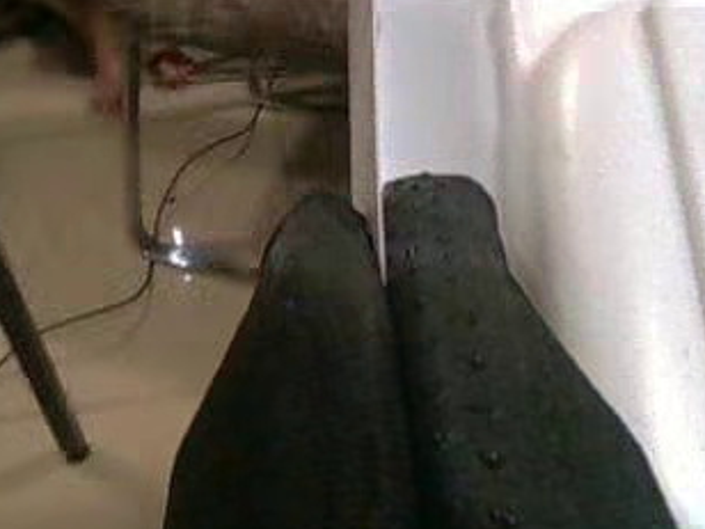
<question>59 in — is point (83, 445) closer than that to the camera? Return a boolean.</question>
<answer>True</answer>
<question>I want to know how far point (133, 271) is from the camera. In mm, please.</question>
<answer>1202 mm</answer>
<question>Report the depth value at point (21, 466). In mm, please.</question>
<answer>1010 mm</answer>
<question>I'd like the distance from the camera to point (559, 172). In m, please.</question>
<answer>0.116 m</answer>
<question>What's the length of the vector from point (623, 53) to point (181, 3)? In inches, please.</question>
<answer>33.1 in</answer>
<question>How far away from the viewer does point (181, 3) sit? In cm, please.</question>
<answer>90.3 cm</answer>
